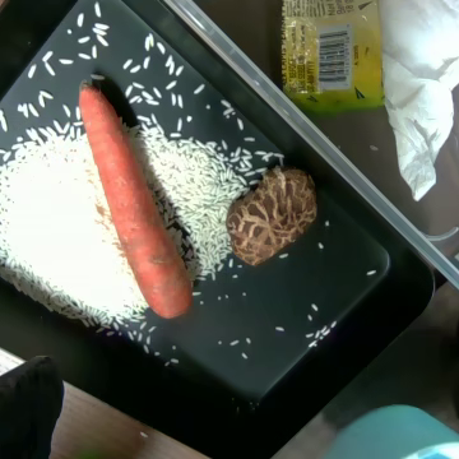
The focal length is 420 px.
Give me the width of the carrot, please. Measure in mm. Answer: Looks like 23 millimetres.
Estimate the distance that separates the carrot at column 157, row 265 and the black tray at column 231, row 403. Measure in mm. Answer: About 139 millimetres.
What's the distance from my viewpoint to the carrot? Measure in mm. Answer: Around 229 millimetres.
